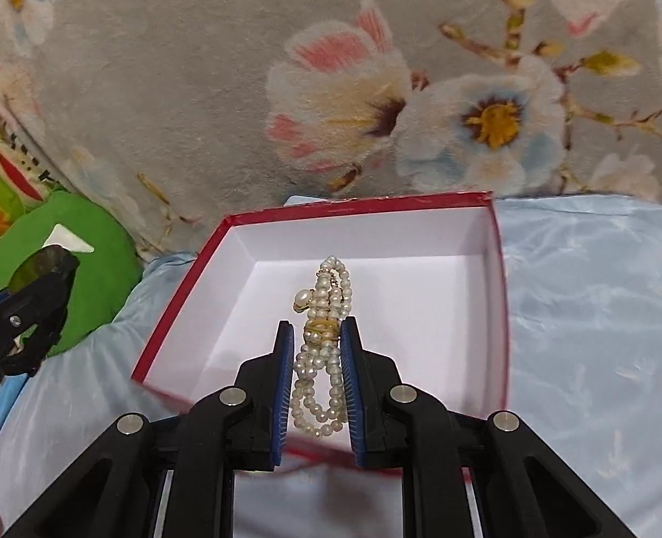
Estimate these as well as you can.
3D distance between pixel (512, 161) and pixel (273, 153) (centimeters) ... 29
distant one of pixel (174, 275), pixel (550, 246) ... pixel (174, 275)
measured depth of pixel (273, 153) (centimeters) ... 40
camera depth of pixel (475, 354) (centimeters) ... 29
